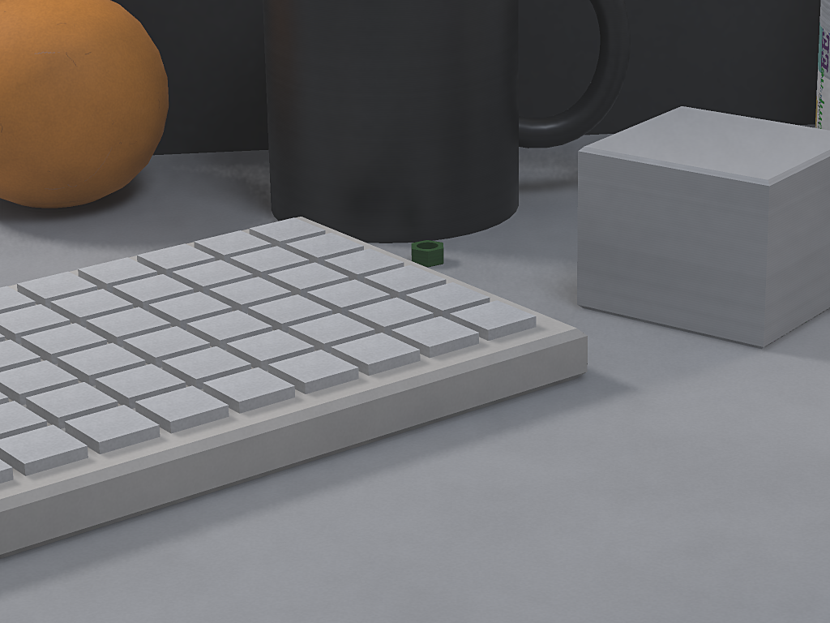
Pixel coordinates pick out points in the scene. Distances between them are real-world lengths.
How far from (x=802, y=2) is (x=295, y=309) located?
291mm

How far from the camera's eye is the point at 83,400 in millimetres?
543

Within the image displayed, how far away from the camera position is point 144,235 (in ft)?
2.353

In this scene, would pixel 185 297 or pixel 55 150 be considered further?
pixel 55 150

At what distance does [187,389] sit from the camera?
1.799 feet

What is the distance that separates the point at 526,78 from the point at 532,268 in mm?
146

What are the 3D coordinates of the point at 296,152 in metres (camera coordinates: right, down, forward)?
(-0.037, -0.049, 0.710)

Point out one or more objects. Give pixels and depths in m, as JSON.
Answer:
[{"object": "nut", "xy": [428, 253], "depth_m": 0.681}]

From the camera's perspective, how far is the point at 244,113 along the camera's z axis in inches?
31.57

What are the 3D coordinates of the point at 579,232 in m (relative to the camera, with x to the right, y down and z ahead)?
(0.046, -0.022, 0.639)

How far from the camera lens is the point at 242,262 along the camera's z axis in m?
0.637

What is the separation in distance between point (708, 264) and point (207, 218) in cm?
18.8

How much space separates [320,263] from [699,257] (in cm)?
10.6

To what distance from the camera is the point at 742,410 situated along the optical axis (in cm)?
57.5

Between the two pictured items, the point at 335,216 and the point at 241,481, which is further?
the point at 335,216

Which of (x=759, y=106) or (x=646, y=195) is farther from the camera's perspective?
(x=759, y=106)

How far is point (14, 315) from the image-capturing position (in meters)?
0.600

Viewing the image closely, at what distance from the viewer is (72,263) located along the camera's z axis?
2.273 feet
